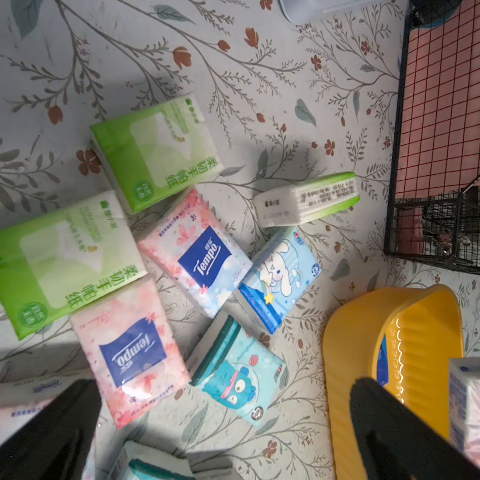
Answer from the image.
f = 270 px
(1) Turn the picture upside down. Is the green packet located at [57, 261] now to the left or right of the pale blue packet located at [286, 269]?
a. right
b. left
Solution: a. right
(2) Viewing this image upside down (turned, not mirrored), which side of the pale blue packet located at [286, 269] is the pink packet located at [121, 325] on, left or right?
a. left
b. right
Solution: b. right
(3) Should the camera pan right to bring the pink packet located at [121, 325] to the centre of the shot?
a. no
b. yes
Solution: a. no
